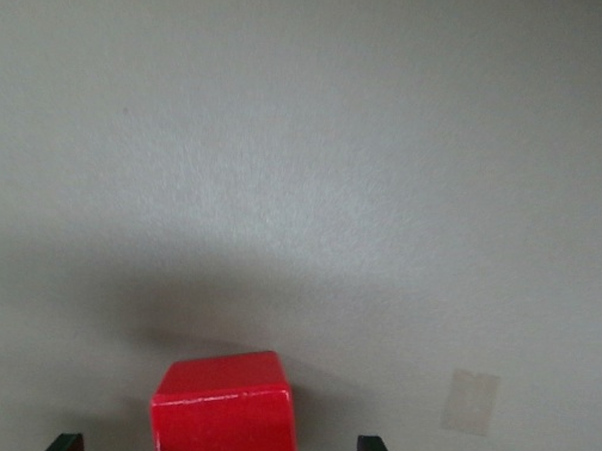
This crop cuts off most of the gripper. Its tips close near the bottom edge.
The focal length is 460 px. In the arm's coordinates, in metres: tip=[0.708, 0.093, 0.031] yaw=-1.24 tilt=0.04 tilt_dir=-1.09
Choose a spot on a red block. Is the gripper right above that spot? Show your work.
Red block: at (223, 439)
Spot straight below the gripper: (221, 446)
Error right in the picture: about 0.001 m
Error up in the picture: about 0.003 m
Picture right, in the arm's axes = (cos(yaw), sin(yaw)) = (cos(-1.24), sin(-1.24)) = (0.325, -0.946)
Picture up, in the arm's axes = (-sin(yaw), cos(yaw)) = (0.946, 0.325)
Move = error right * picture right + error up * picture up = 0.001 * (0.325, -0.946) + 0.003 * (0.946, 0.325) = (0.003, 0.000) m
Target = tip + move = (0.708, 0.093) + (0.003, 0.000) = (0.711, 0.093) m
Distance to move = sqrt(0.003^2 + 0.000^2) = 0.003 m
Lined up (within 0.02 m)? 0.003 < 0.02, so yes
